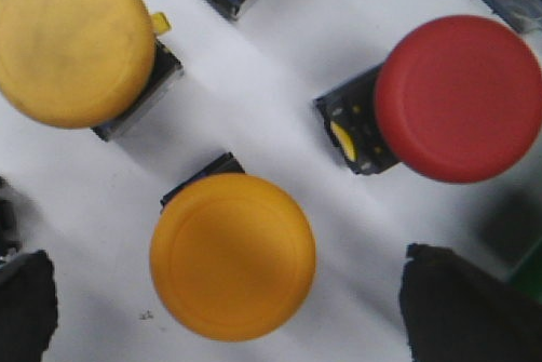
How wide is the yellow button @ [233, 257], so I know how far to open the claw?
Best guess: 1.5 in.
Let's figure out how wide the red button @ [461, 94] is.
The red button @ [461, 94]: about 1.5 in.
